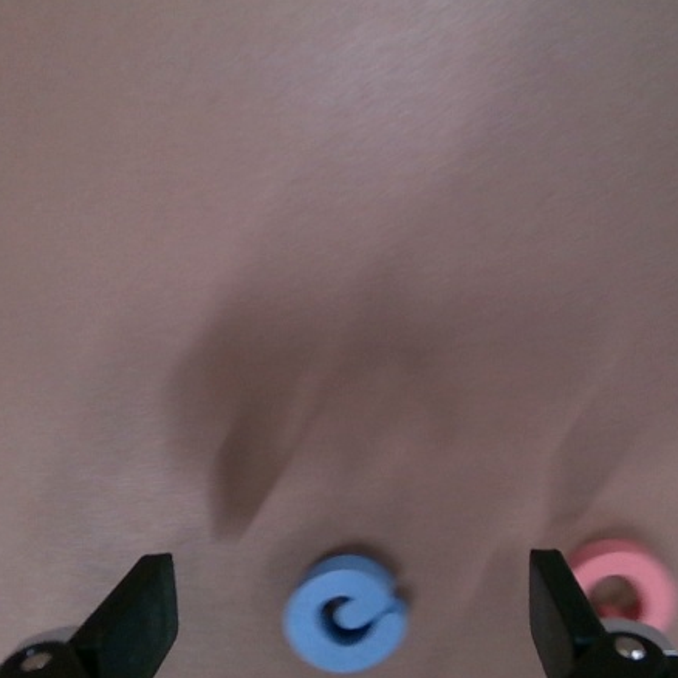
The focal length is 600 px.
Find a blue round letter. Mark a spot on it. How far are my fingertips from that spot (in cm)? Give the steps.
Where the fingertips would meet: pixel (352, 561), depth ~ 16.4 cm
Blue round letter: pixel (345, 613), depth ~ 16.5 cm
Forward = object depth - fingertip depth = 16.5 - 16.4 = 0.1 cm
Right of the fingertips ~ -0.2 cm
Down from the fingertips ~ 1.5 cm
Distance = sqrt(forward**2 + right**2 + down**2) = sqrt(0.1**2 + (-0.2)**2 + 1.5**2) = 1.5 cm
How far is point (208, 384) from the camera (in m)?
0.161
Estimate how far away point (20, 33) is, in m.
0.145
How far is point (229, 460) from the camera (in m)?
0.164
